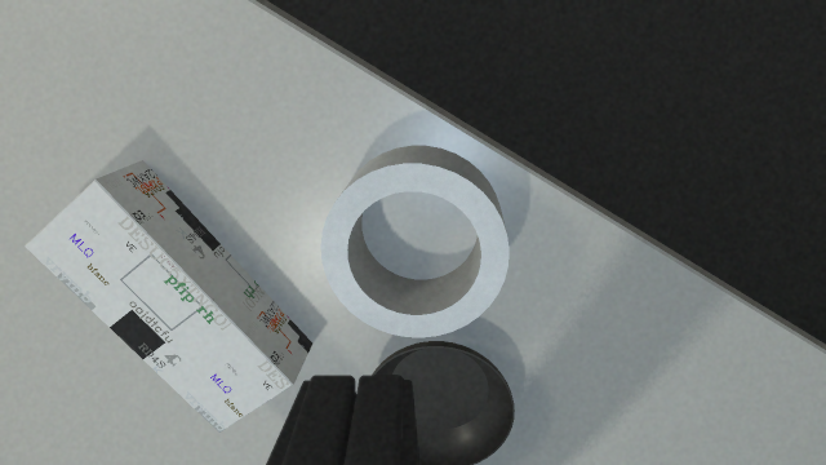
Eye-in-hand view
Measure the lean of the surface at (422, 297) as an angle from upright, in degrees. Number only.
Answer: 0
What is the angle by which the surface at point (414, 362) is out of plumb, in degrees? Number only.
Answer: 90
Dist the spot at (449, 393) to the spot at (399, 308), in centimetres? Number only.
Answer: 10.2
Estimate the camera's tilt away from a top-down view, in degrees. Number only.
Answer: 21
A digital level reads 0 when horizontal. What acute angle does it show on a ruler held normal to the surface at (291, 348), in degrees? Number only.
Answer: 0
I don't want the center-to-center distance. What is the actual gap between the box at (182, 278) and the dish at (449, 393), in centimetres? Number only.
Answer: 4.5
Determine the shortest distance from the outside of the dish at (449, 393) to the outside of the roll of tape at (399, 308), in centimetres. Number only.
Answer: 1.9
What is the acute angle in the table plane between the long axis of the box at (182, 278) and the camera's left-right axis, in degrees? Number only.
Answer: 52
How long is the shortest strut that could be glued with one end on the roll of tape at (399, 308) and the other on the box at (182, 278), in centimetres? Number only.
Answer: 6.3
